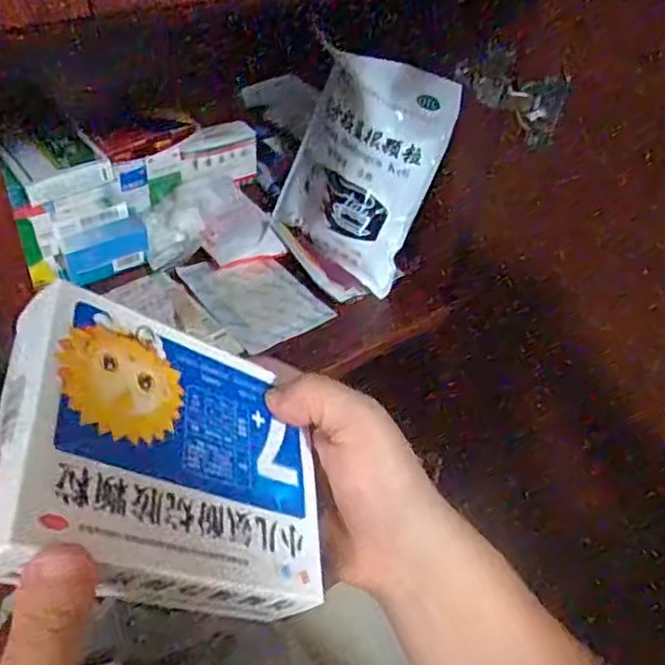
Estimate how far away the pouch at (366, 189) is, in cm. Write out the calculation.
Opposite edges: (406, 63), (328, 294)
True span ~ 24.2 cm
Span in the image = sqrt((406 - 328)**2 + (294 - 63)**2) = 244 px
Focal length ~ 670 px
Distance = focal length * true span / span in the image = 670 * 24.2 / 244 = 66.5 cm
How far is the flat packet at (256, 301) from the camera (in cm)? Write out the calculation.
Opposite edges: (176, 270), (336, 315)
True span ~ 16.3 cm
Span in the image = sqrt((336 - 176)**2 + (315 - 270)**2) = 166 px
Distance = focal length * true span / span in the image = 670 * 16.3 / 166 = 65.8 cm
